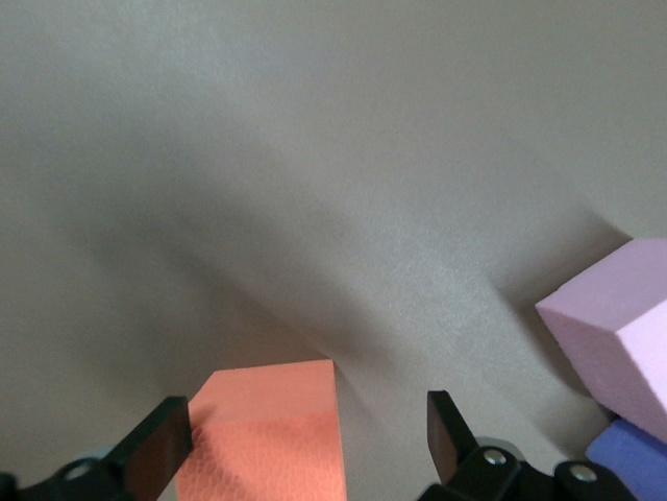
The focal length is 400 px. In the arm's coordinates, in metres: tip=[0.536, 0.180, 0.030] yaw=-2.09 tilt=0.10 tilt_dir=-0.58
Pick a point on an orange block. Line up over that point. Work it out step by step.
Orange block: at (265, 422)
Going straight down, the gripper lands at: (309, 399)
Offset right in the image ≈ -0.014 m
Offset up in the image ≈ 0.002 m
Image right, in the arm's axes = (cos(yaw), sin(yaw)) = (cos(-2.09), sin(-2.09)) = (-0.496, -0.868)
Image up, in the arm's axes = (-sin(yaw), cos(yaw)) = (0.868, -0.496)
Move = offset right * image right + offset up * image up = -0.014 * (-0.496, -0.868) + 0.002 * (0.868, -0.496) = (0.009, 0.011) m
New position = tip + move = (0.536, 0.180) + (0.009, 0.011) = (0.545, 0.191) m
Distance to move = sqrt(0.009^2 + 0.011^2) = 0.014 m
Lined up already (within 0.02 m)? 0.014 < 0.02, so yes
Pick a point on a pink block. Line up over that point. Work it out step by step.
Pink block: at (606, 317)
Going straight down, the gripper lands at: (309, 399)
Offset right in the image ≈ 0.116 m
Offset up in the image ≈ 0.033 m
Image right, in the arm's axes = (cos(yaw), sin(yaw)) = (cos(-2.09), sin(-2.09)) = (-0.496, -0.868)
Image up, in the arm's axes = (-sin(yaw), cos(yaw)) = (0.868, -0.496)
Move = offset right * image right + offset up * image up = 0.116 * (-0.496, -0.868) + 0.033 * (0.868, -0.496) = (-0.029, -0.117) m
New position = tip + move = (0.536, 0.180) + (-0.029, -0.117) = (0.507, 0.063) m
Distance to move = sqrt((-0.029)^2 + (-0.117)^2) = 0.121 m
Lined up already (within 0.02 m)? 0.121 >= 0.02, so no
